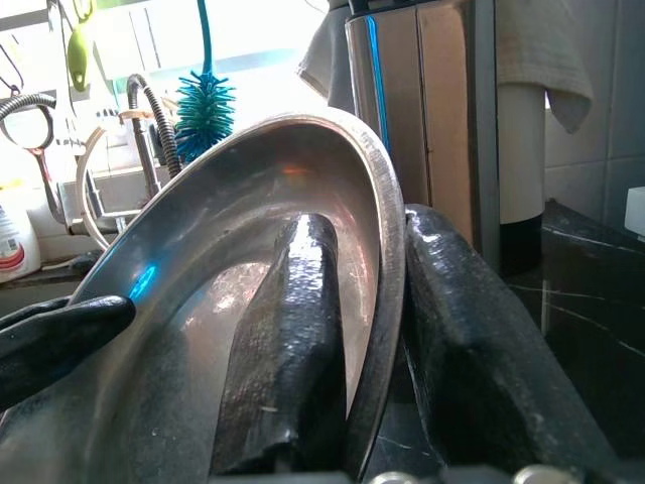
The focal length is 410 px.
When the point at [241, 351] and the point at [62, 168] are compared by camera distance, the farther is the point at [62, 168].
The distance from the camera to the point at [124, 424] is 18.5 centimetres.
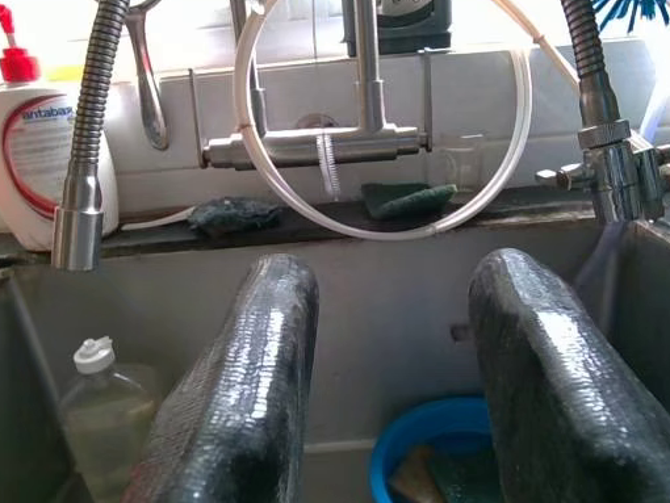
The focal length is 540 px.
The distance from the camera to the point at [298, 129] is 45.2 centimetres.
